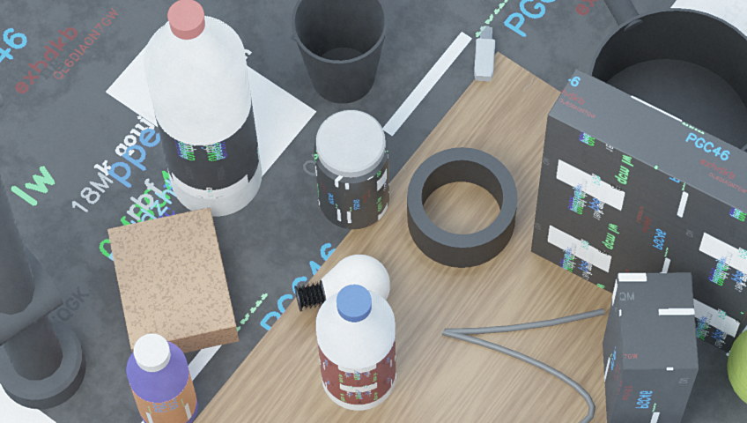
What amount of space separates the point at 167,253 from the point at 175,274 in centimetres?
2.3

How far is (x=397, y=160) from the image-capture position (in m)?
2.116

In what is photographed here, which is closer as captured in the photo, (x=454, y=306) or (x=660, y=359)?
(x=660, y=359)

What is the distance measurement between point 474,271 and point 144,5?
434 mm

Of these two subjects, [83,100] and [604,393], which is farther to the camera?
[83,100]

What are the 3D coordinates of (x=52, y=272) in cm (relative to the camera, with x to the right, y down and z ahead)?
(-30.2, 5.8, 207.4)

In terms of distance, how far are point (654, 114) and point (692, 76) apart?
1.133 feet

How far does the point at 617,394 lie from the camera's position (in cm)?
190.2

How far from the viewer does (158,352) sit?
188.1 cm

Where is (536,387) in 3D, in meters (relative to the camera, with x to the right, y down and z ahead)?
(0.150, 0.161, 2.016)

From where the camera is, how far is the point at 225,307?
6.608ft

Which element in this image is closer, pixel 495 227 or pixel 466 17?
pixel 495 227

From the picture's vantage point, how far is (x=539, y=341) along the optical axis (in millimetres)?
2034

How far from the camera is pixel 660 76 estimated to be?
7.026 ft

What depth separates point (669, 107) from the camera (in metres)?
2.127

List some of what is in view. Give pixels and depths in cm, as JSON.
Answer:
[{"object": "bottle", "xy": [357, 347], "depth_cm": 188.5}]

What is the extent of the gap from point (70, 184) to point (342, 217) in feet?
0.881

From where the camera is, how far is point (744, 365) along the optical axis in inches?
77.03
